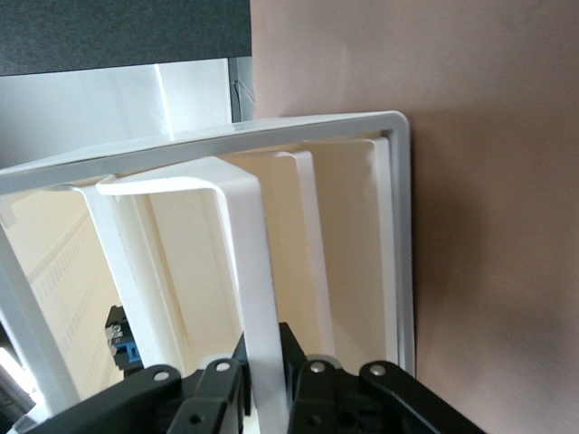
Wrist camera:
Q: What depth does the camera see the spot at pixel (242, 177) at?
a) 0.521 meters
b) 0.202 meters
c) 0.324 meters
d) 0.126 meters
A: d
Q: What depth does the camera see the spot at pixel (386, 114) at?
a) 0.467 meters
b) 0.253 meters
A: b
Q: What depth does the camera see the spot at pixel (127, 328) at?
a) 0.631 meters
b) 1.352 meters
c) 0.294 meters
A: c
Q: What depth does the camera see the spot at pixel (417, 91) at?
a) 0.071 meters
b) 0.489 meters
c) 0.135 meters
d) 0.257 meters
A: d
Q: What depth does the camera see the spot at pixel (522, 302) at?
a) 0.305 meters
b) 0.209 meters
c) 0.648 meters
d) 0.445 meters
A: b
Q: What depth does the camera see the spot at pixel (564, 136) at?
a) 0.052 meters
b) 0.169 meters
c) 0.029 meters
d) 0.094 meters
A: b
